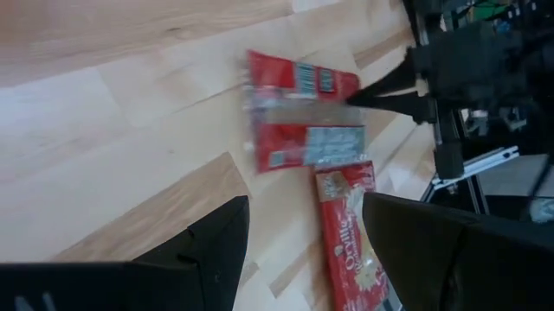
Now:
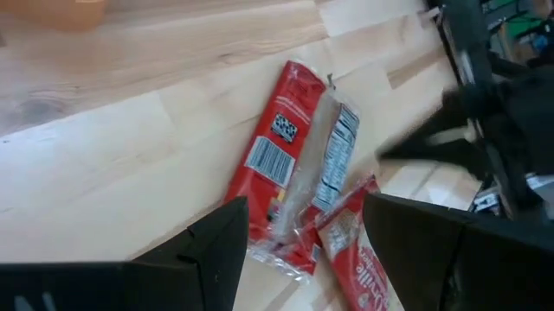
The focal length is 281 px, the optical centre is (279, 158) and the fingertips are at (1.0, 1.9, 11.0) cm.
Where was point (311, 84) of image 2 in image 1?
[278, 69]
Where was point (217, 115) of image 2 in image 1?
[173, 93]
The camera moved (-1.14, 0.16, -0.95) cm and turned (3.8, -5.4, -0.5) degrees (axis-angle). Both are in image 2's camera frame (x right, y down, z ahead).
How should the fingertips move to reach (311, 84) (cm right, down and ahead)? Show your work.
Match in image 1: (278, 69)
Lens distortion: small
Corrected for the turn = (278, 69) rotated by (-3.8, 5.4, 0.5) degrees = (305, 89)
Disparity in x = 305 - 311 = -6 px, too small to triangulate
Depth ≈ 28.6 cm
Right of the camera = (x - centre x) × depth / focal length = (311 - 279) × 28.6 / 281 = 3.3 cm
Down from the camera = (y - centre y) × depth / focal length = (84 - 158) × 28.6 / 281 = -7.5 cm
From the fingertips = (right, down, depth) - fingertips = (3.3, -7.5, 28.6) - (1.0, 1.9, 11.0) = (2.3, -9.4, 17.6) cm
Would closing now pinch that exact spot? no
